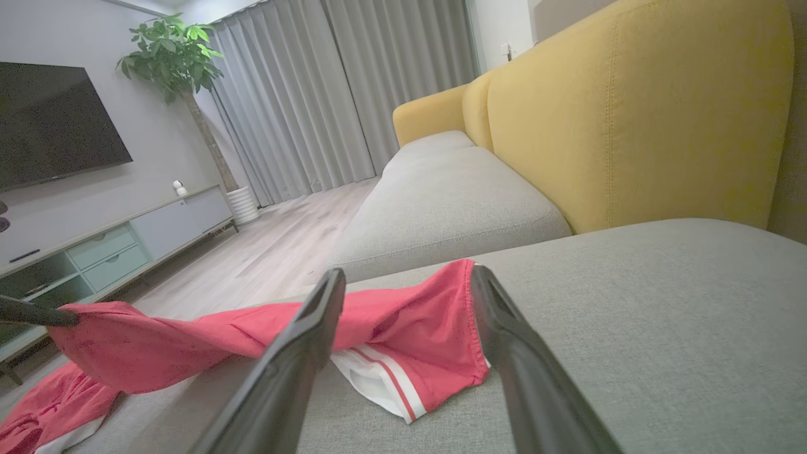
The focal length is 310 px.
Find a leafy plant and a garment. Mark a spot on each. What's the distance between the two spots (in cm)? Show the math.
Leafy plant: pixel (172, 60), depth: about 268.5 cm
Garment: pixel (407, 357), depth: about 26.9 cm
Offset in the image plane: about 275.2 cm
Depth offset = 268.5 - 26.9 = 241.6 cm
Distance = sqrt(offset in the image plane^2 + depth offset^2) = sqrt(275.2^2 + 241.6^2) = 366.2 cm
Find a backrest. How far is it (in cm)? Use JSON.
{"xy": [637, 106], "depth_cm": 46.0}
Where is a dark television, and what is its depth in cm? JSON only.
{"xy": [60, 139], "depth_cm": 192.5}
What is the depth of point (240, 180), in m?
3.784
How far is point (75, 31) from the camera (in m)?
2.183
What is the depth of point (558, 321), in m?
0.288
